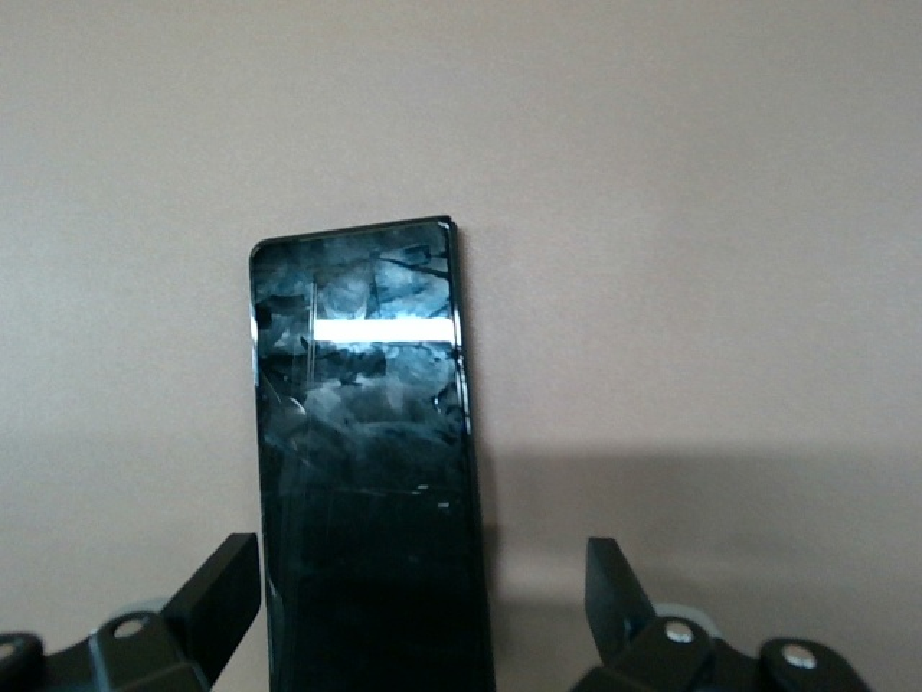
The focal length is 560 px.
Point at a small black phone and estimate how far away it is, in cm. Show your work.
Location: (372, 544)
Edge pixels: (261, 467), (473, 453)
Size in pixels = sqrt((473 - 261)^2 + (467 - 453)^2) = 212 px
Actual size: about 7.3 cm
Distance from the camera = focal length * actual size / size in pixels = 560 * 7.3 / 212 = 19.3 cm
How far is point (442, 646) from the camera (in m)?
0.17
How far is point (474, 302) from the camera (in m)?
0.19
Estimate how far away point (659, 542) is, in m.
0.18
